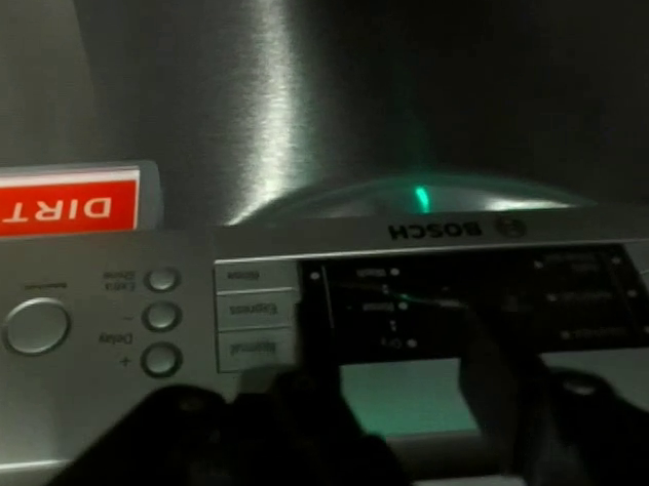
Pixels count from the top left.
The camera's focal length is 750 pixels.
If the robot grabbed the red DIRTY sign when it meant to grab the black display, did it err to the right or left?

left

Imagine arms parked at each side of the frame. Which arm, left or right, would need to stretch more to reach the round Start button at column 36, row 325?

right

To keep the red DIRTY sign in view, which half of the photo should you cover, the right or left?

right

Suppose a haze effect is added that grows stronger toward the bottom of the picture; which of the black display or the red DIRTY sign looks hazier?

the black display

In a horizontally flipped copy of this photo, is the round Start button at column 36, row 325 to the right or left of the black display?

right

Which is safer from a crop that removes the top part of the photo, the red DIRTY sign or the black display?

the black display

